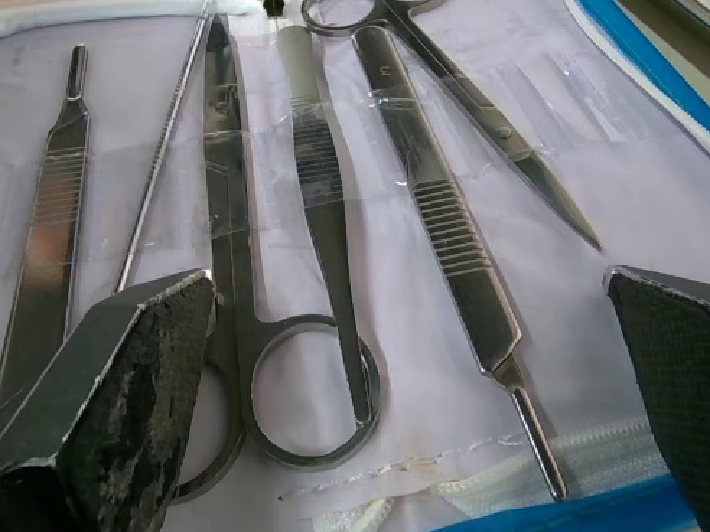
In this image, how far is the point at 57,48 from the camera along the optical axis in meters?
0.157

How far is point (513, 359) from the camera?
9.5cm

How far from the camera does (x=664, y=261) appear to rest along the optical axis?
102 millimetres

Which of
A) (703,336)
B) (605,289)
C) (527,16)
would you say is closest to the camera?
(703,336)

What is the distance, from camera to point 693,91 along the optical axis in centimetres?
12.9

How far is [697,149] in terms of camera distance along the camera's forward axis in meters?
0.117

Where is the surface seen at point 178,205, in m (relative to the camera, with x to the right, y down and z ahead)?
(-0.037, -0.013, 0.119)

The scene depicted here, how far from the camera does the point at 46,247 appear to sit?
114 mm

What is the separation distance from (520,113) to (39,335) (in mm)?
111

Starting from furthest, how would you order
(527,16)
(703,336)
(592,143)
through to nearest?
(527,16) → (592,143) → (703,336)

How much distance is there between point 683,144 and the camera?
0.118m

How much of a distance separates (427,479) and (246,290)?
1.84 inches

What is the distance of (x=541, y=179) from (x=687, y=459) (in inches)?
2.38

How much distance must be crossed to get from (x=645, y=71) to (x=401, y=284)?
0.278ft

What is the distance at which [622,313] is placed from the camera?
9.2 centimetres

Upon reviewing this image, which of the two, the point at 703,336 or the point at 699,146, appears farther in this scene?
the point at 699,146

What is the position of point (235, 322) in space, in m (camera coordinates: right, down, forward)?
(-0.021, 0.010, 0.103)

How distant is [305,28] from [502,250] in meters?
0.091

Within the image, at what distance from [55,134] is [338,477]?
105mm

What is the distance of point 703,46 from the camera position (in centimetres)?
14.2

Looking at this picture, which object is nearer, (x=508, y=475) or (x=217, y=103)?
(x=508, y=475)

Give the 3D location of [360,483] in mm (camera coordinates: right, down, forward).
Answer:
(1, 33, 87)

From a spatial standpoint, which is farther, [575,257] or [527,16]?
[527,16]
